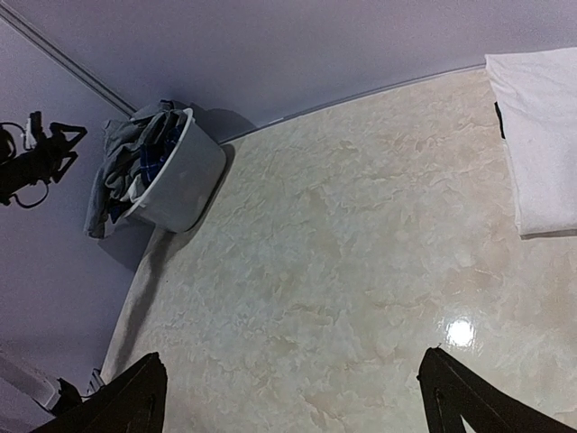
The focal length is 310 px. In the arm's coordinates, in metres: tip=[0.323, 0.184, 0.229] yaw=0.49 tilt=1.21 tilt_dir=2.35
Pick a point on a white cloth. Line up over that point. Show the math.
White cloth: at (534, 85)
Where the gripper would land: (439, 389)
Offset right in the picture ≈ 0.231 m
Offset up in the picture ≈ 0.267 m
Picture right, in the arm's axes = (cos(yaw), sin(yaw)) = (cos(0.49), sin(0.49)) = (0.882, 0.471)
Picture up, in the arm's axes = (-sin(yaw), cos(yaw)) = (-0.471, 0.882)
Move = offset right · picture right + offset up · picture up = 0.231 · (0.882, 0.471) + 0.267 · (-0.471, 0.882) = (0.078, 0.344) m
Target = tip + move = (0.323, 0.184) + (0.078, 0.344) = (0.401, 0.528) m
Length of the move = √(0.078² + 0.344²) = 0.353 m
Lined up before moving (within 0.02 m)? 0.353 ≥ 0.02, so no
